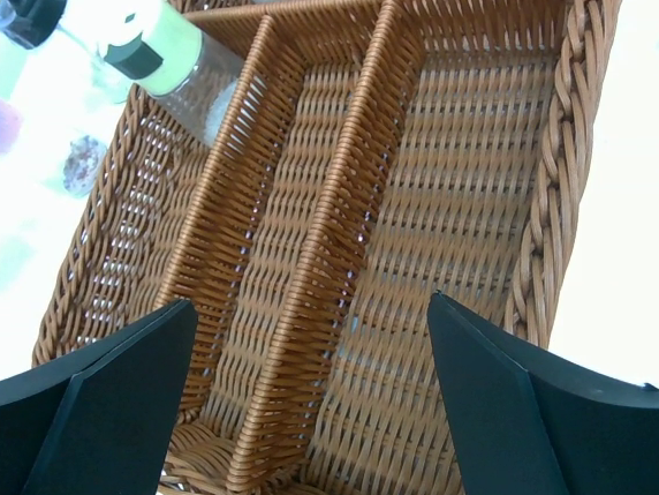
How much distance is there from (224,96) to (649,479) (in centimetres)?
27.4

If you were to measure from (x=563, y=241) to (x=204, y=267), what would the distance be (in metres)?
0.193

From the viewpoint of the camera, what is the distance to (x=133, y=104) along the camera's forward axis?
31.8cm

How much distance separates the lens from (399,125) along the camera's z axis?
0.259 meters

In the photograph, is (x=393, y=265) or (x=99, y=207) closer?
(x=393, y=265)

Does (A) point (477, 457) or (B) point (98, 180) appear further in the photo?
(B) point (98, 180)

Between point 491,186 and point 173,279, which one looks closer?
point 491,186

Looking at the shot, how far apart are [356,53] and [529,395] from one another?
257 millimetres

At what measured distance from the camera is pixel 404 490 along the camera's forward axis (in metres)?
0.211

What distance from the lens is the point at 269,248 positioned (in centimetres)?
28.9

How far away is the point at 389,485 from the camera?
0.704 feet

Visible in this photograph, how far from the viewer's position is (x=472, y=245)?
228 mm

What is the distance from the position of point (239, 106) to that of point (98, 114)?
269 millimetres

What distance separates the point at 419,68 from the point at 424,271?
4.76 inches

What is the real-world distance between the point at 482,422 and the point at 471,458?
0.013m

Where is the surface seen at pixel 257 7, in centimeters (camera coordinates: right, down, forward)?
(-4.4, -14.8, 27.7)

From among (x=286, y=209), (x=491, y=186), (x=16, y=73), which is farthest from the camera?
(x=16, y=73)

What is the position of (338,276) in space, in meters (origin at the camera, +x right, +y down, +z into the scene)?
(0.004, 0.015, 0.234)

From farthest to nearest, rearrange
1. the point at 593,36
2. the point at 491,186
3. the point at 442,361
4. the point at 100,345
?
the point at 491,186 > the point at 593,36 > the point at 442,361 > the point at 100,345

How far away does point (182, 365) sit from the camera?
0.135m

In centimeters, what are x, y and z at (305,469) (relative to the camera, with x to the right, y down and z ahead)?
(-1.2, 11.6, 23.5)

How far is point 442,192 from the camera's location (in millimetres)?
243

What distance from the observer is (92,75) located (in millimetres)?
406
